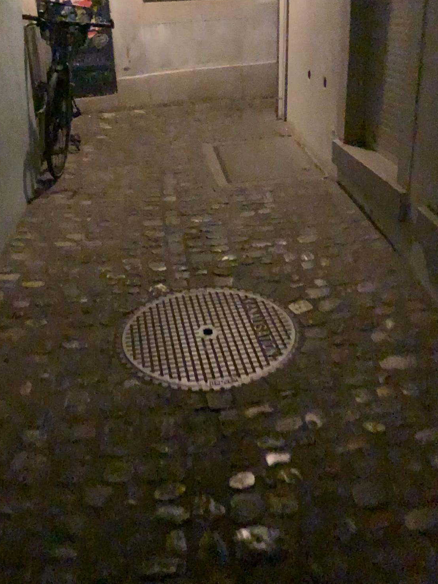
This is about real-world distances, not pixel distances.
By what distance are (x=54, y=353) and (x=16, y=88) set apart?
6.02 feet

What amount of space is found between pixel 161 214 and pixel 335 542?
7.58ft

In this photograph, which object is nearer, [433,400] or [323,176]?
[433,400]

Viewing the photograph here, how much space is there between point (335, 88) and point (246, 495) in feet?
9.42

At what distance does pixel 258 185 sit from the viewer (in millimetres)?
3890

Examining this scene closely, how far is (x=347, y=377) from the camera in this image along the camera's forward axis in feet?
7.07

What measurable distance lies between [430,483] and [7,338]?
61.8 inches

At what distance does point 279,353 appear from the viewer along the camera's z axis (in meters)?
2.31

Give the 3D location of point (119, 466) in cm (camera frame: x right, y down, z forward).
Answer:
(-28, 50, 180)

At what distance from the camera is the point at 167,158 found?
445cm

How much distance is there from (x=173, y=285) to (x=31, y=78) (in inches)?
78.5

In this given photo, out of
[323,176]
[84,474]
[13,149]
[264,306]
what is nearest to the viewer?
[84,474]

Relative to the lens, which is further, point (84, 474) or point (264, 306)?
point (264, 306)

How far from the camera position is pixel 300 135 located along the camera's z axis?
184 inches

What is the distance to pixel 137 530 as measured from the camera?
161 cm

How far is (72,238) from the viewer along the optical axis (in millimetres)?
3216

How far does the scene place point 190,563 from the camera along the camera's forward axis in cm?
153

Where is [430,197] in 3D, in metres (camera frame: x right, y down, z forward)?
(0.82, -0.37, 2.44)

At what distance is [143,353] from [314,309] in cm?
73

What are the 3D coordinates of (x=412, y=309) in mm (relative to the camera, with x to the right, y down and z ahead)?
(755, 67, 2471)

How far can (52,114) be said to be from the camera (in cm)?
417

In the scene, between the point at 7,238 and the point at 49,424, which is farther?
the point at 7,238

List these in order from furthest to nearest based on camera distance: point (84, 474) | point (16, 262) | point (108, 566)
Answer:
point (16, 262) > point (84, 474) > point (108, 566)
